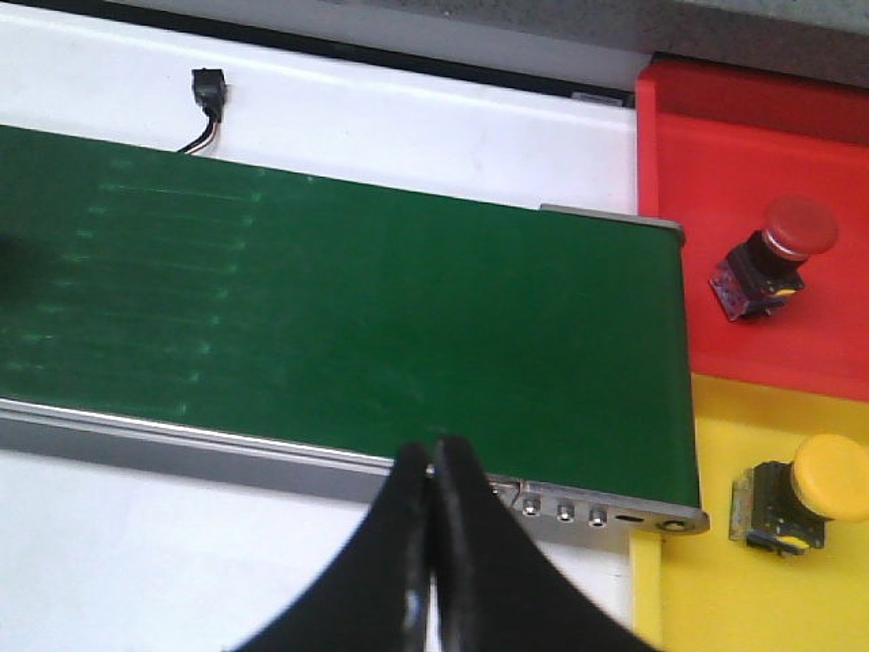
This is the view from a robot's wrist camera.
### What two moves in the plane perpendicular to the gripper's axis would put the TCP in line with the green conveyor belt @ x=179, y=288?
left: 12.2 centimeters; down: 3.0 centimeters

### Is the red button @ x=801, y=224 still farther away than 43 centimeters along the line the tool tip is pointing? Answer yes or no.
no

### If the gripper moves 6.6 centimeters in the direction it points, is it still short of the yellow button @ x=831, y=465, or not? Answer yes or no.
yes

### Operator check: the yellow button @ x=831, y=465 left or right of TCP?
right

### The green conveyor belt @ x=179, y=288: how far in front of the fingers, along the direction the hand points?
20.0 centimeters

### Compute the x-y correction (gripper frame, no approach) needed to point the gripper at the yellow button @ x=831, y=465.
right: 16.7 centimeters; down: 9.2 centimeters

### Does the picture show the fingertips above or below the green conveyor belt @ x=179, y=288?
below

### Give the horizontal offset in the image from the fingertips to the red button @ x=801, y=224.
right: 19.2 centimeters

